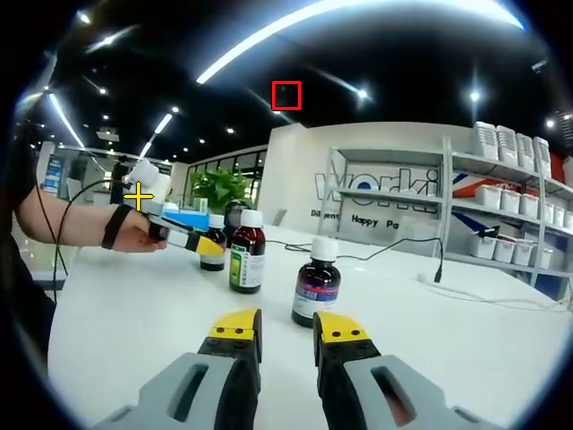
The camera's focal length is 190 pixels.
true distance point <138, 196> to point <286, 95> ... 3.04 m
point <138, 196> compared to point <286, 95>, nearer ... Point <138, 196>
